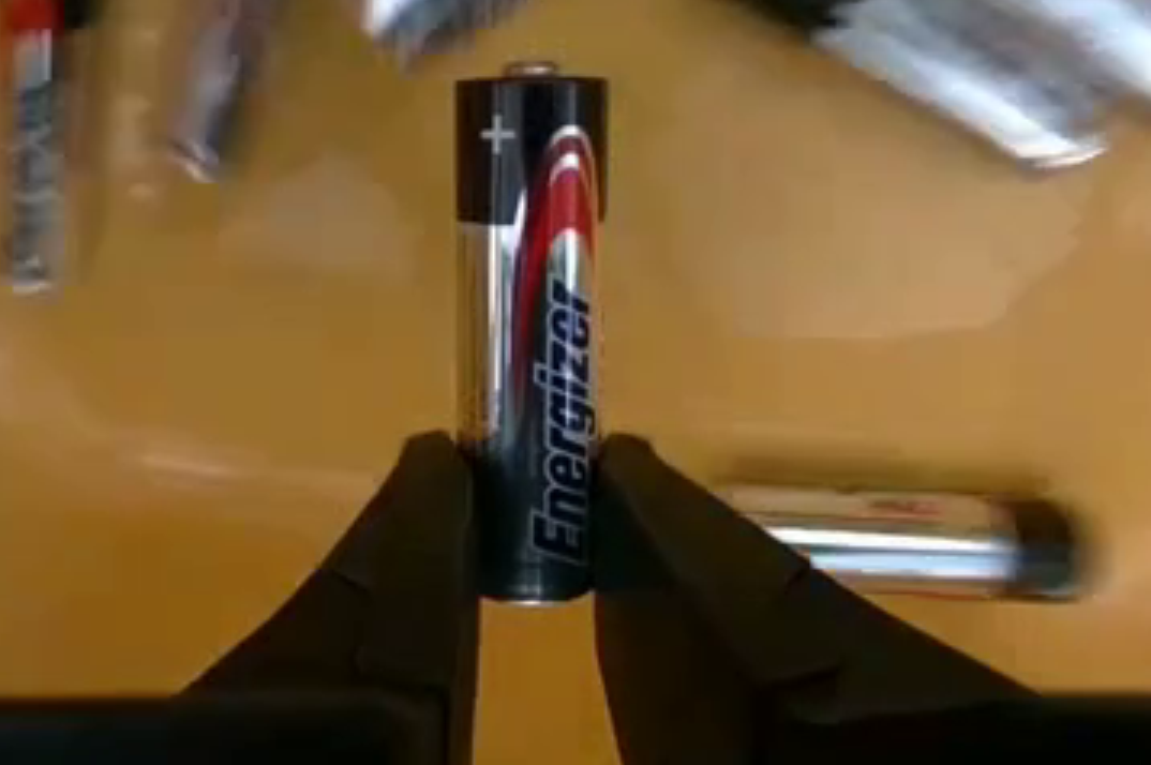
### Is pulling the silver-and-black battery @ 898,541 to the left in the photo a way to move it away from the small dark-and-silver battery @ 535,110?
no

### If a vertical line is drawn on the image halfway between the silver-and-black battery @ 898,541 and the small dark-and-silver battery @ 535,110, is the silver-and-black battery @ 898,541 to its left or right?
right

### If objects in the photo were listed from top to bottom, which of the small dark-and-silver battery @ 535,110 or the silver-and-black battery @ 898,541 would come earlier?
the small dark-and-silver battery

